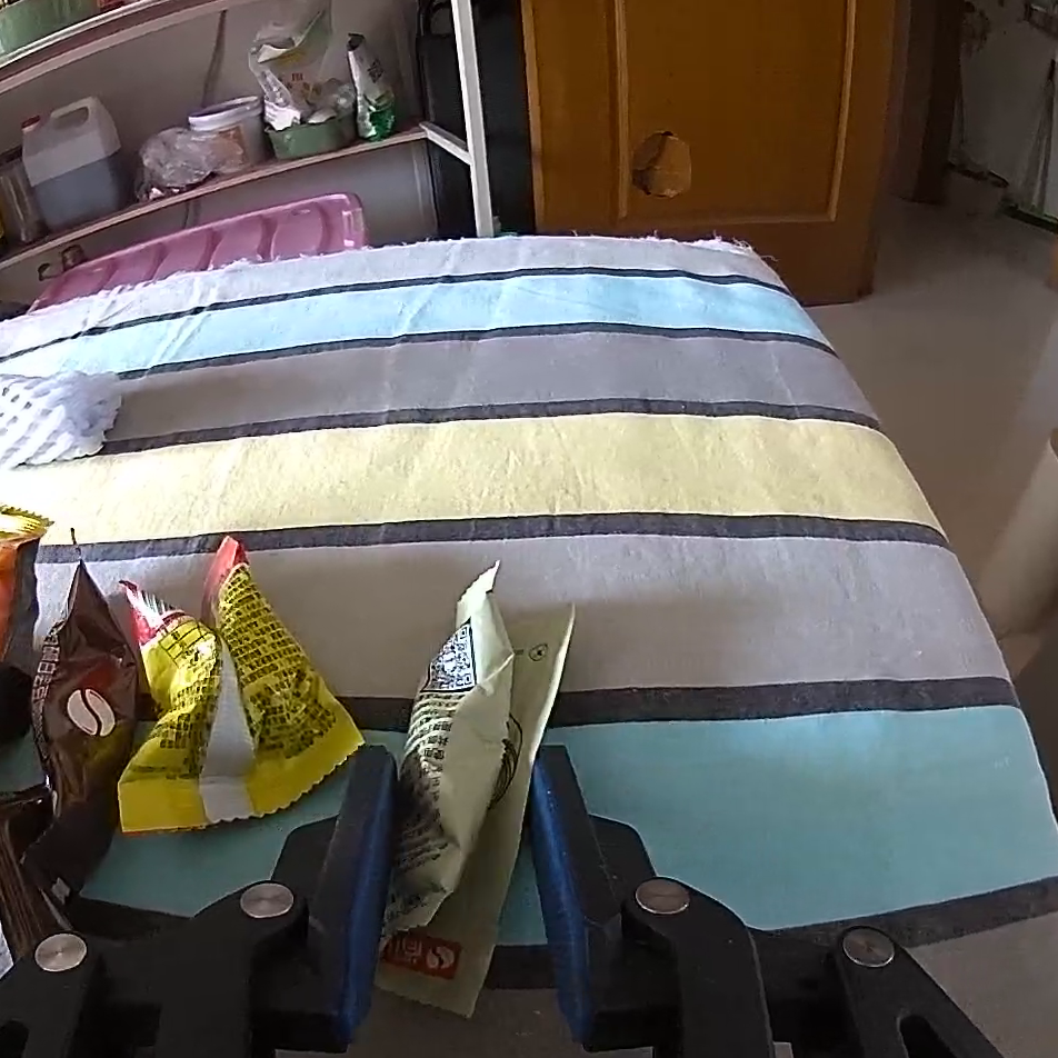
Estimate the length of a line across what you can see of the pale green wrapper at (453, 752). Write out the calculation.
Physical size ≈ 1.8 cm
Edge pixels: (403, 743), (504, 762)
Size in pixels = √((504 − 403)² + (762 − 743)²) = 103 px
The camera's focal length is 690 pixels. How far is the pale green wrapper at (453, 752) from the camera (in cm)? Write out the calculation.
Distance = focal length × physical size / size in pixels = 690 × 1.8 / 103 = 12.1 cm
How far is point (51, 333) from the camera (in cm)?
29.9
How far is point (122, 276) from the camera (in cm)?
85.5
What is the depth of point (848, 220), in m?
1.075
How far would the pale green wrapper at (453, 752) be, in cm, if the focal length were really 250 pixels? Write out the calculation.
Distance = focal length × physical size / size in pixels = 250 × 1.8 / 103 = 4.4 cm
